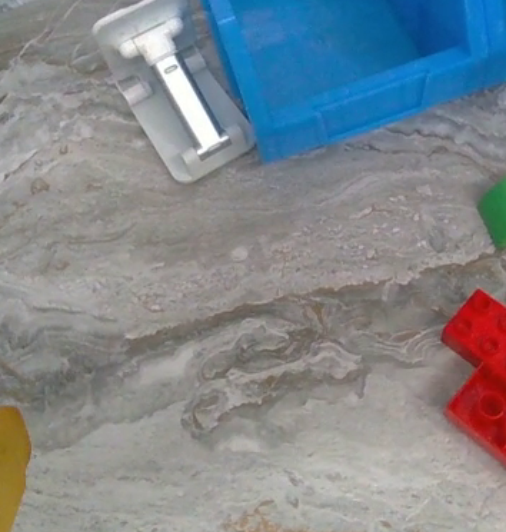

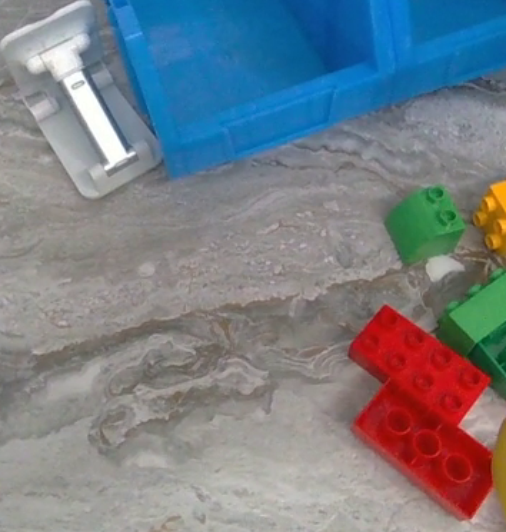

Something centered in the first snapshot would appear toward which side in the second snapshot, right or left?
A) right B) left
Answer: B
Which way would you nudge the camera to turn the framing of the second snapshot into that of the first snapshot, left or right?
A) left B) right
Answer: A
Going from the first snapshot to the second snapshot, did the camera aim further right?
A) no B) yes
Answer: B
